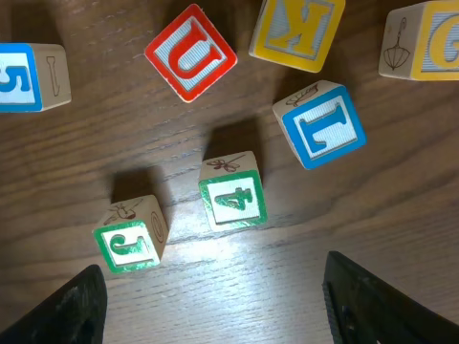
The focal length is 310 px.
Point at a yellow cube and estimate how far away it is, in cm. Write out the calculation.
Location: (296, 27)
Endpoints: (259, 17), (333, 38)
Size in pixels = √((333 - 259)² + (38 - 17)²) = 77 px
Physical size ≈ 3.1 cm
Distance = focal length × physical size / size in pixels = 310 × 3.1 / 77 = 12.5 cm
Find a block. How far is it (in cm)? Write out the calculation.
Location: (190, 53)
Endpoints: (167, 25), (214, 82)
Size in pixels = √((214 - 167)² + (82 - 25)²) = 74 px
Physical size ≈ 3.0 cm
Distance = focal length × physical size / size in pixels = 310 × 3.0 / 74 = 12.6 cm
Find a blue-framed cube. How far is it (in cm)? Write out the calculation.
Location: (316, 114)
Endpoints: (288, 139), (353, 107)
Size in pixels = √((353 - 288)² + (139 - 107)²) = 72 px
Physical size ≈ 3.1 cm
Distance = focal length × physical size / size in pixels = 310 × 3.1 / 72 = 13.3 cm
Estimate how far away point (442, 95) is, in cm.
16.1
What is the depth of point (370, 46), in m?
0.155
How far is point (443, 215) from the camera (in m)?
0.184
